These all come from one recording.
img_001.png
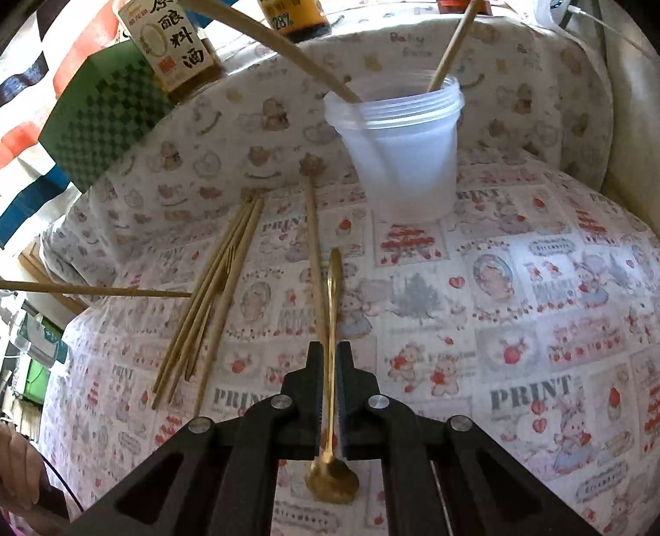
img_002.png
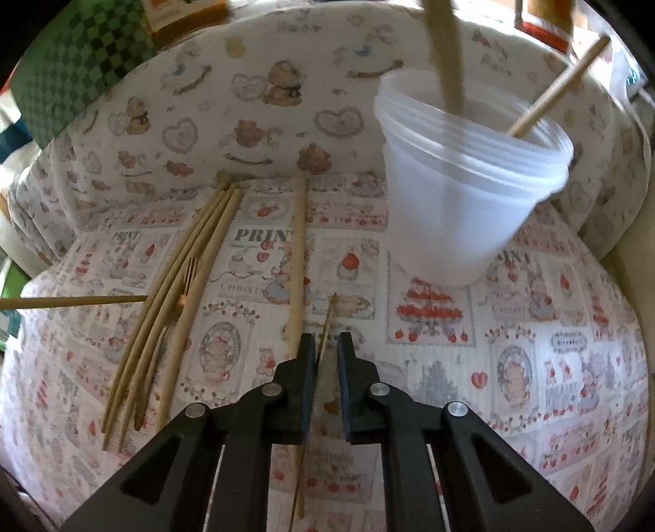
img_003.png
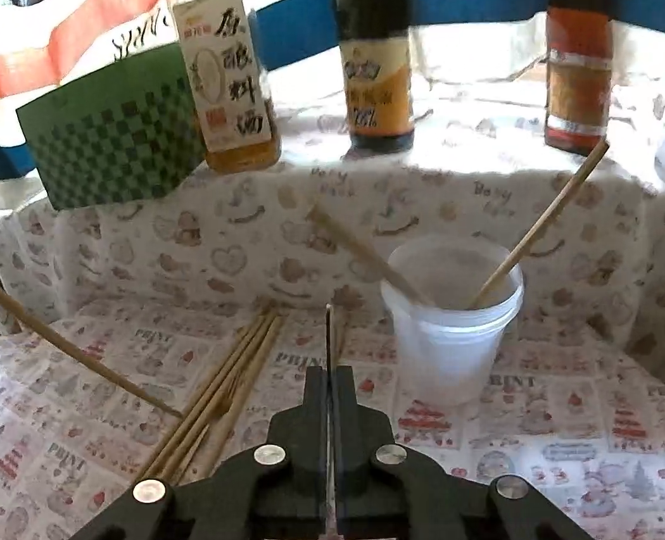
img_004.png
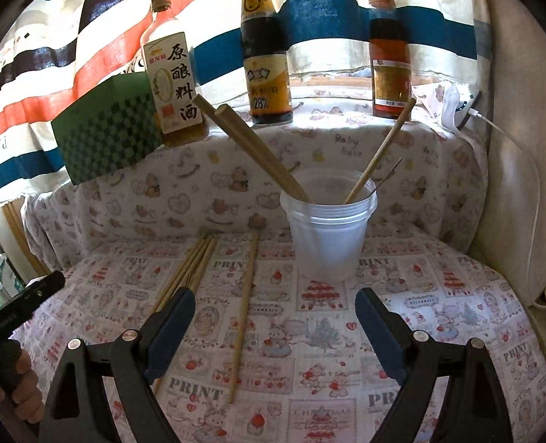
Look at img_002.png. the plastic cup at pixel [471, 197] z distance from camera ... 79 millimetres
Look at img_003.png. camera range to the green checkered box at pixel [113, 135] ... 285 millimetres
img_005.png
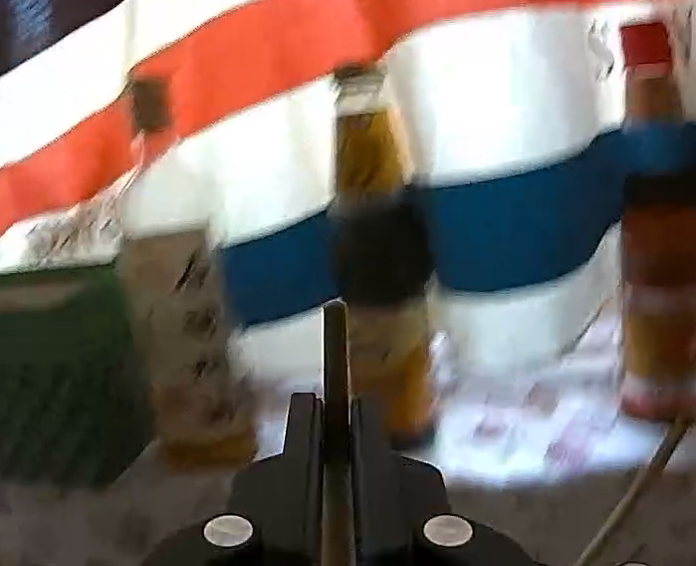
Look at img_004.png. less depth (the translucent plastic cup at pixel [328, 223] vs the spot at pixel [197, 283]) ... the translucent plastic cup at pixel [328, 223]
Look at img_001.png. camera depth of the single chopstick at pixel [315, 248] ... 216 millimetres
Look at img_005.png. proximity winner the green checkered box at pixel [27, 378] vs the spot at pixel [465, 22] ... the spot at pixel [465, 22]
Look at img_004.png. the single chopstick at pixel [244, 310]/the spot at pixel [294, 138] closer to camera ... the single chopstick at pixel [244, 310]
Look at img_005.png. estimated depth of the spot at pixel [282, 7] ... 350 millimetres
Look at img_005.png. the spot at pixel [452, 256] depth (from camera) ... 321 millimetres
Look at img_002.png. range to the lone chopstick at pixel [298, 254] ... 164 millimetres
